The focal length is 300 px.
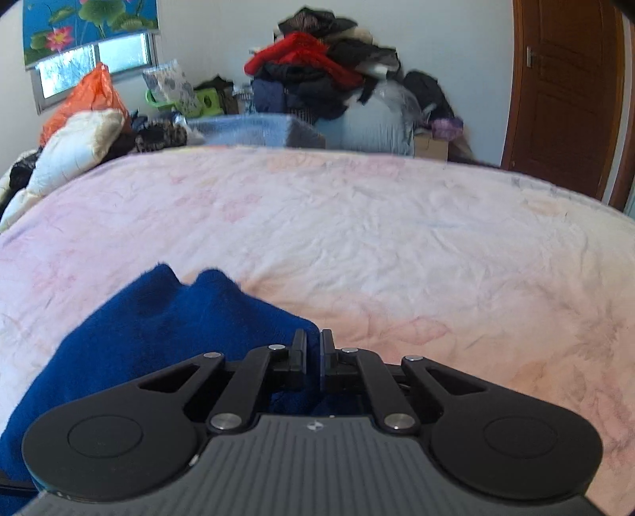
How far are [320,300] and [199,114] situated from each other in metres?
2.376

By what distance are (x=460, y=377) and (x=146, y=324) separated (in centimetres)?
18.1

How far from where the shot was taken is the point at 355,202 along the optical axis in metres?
0.324

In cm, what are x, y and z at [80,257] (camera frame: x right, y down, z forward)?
(-30.3, -1.0, 29.2)

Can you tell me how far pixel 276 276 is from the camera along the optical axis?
23.9cm

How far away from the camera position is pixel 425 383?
0.234 feet

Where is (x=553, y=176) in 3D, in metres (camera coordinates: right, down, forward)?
(1.620, -0.607, 1.455)

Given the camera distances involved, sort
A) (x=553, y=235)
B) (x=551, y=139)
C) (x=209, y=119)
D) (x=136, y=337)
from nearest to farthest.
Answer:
1. (x=136, y=337)
2. (x=553, y=235)
3. (x=209, y=119)
4. (x=551, y=139)

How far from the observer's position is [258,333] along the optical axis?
0.524 ft

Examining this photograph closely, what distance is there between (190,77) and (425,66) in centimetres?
203.5

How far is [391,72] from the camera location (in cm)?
144.0

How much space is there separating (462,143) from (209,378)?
2.051m

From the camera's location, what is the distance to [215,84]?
7.079 feet

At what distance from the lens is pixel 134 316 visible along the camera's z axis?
0.173 metres

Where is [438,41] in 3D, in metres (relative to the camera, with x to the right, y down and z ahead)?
(0.787, -1.436, 1.363)

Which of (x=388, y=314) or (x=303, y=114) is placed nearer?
(x=388, y=314)

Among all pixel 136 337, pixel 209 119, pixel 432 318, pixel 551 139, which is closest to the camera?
pixel 136 337

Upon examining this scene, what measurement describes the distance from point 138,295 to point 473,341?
23.7cm

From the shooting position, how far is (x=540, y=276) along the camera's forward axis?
205 millimetres

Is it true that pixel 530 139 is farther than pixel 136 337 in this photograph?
Yes

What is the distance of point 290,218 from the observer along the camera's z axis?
0.308 m

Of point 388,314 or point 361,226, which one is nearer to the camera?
point 388,314

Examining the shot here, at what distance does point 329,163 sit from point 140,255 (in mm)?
293
